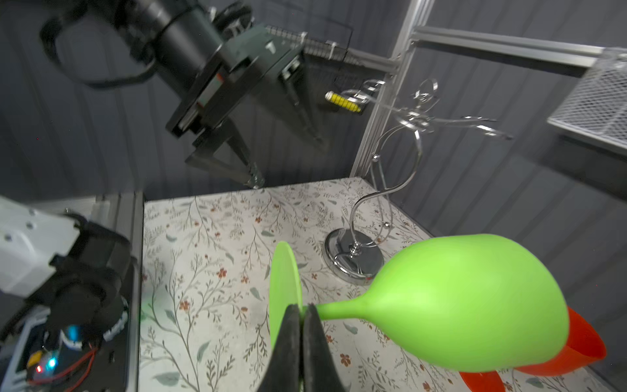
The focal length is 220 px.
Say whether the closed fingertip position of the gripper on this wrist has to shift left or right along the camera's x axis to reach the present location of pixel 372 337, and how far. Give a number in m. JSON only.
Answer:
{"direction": "right", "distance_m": 0.124}

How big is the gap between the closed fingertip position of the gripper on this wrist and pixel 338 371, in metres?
0.321

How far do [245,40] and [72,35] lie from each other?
43.8cm

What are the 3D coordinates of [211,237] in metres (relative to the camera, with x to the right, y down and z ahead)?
(-0.201, 0.097, 0.487)

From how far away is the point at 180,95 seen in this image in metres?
0.168

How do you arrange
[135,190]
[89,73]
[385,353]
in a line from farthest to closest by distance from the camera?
1. [135,190]
2. [89,73]
3. [385,353]

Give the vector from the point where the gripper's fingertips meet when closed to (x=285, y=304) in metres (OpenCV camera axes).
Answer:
(-0.008, 0.004, 0.017)

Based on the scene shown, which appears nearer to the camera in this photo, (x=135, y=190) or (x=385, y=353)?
(x=385, y=353)

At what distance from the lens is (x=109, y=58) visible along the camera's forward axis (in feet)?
1.321

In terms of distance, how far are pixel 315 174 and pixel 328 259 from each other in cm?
37.4

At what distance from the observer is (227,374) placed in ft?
1.002

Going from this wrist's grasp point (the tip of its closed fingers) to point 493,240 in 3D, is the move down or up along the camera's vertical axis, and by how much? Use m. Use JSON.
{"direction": "up", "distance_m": 0.026}

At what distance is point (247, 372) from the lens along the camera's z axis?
312mm

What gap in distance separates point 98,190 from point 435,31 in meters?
0.934

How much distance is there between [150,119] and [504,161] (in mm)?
823

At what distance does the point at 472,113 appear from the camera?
0.566m

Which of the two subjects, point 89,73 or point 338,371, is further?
point 89,73

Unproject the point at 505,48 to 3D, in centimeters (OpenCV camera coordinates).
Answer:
(44.5, -29.3, 48.0)

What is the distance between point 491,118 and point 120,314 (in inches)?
32.36

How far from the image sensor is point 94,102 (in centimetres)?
42.5

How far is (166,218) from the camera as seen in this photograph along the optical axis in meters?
0.505

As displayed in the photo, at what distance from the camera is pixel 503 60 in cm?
50.4

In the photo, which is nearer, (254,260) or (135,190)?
(254,260)

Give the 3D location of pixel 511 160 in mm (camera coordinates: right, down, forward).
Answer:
(489, -66, 512)

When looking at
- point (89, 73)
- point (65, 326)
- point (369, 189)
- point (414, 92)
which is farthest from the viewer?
point (369, 189)

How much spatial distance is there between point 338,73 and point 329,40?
80 mm

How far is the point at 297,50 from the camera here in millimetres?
159
